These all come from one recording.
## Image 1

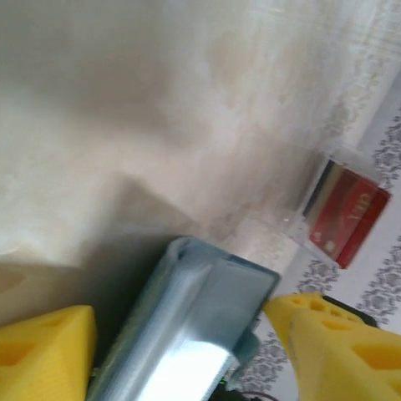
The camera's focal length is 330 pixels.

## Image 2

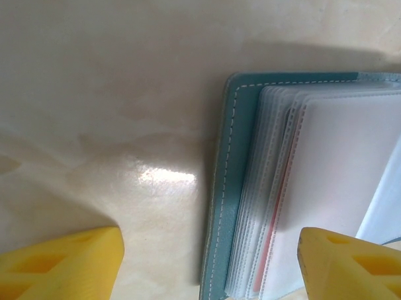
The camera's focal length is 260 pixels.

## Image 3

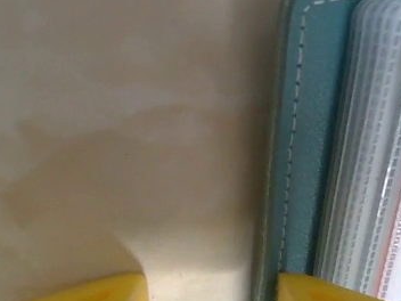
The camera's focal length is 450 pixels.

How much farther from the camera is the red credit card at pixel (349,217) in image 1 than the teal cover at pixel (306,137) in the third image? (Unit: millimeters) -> 245 millimetres.
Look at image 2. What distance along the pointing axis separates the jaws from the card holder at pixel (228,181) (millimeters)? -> 5 millimetres.
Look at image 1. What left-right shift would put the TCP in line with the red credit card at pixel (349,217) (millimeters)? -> 156 millimetres right.
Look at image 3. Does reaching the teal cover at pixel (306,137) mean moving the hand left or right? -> Right.
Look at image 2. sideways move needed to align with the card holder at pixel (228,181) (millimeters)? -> 6 millimetres right.
